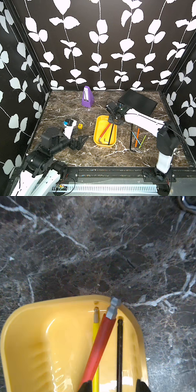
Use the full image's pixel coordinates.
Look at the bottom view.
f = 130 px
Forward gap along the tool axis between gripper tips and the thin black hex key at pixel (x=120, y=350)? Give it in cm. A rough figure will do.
It's 9 cm.
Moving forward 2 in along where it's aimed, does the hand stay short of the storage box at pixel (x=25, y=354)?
yes
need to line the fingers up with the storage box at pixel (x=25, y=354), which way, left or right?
It's left for the storage box at pixel (x=25, y=354).
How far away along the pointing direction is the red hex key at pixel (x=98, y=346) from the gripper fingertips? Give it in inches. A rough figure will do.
I'd say 2 in.
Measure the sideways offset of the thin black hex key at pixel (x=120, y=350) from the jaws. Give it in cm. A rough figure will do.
For the thin black hex key at pixel (x=120, y=350): 1 cm right.
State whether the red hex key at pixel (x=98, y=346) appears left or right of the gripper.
Left, judging by the image.
